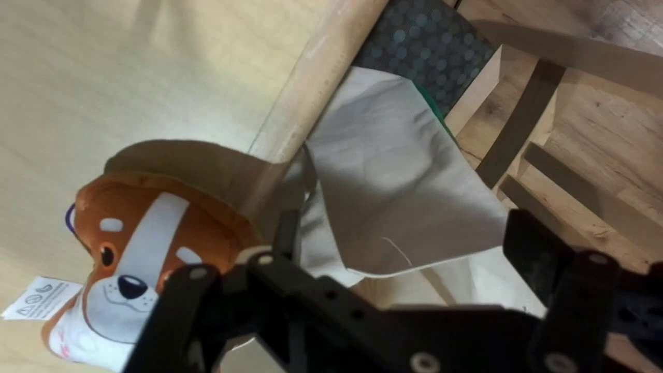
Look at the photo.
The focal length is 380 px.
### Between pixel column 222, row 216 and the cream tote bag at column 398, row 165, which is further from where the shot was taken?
the cream tote bag at column 398, row 165

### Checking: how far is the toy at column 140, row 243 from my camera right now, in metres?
It's about 0.183 metres away.

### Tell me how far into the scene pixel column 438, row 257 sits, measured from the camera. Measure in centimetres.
21.3 centimetres, roughly.

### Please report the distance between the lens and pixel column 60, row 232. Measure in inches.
Roughly 9.5 inches.

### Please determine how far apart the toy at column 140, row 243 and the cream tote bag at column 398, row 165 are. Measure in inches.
The distance is about 8.0 inches.

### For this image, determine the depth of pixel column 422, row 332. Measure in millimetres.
Maybe 79 millimetres.

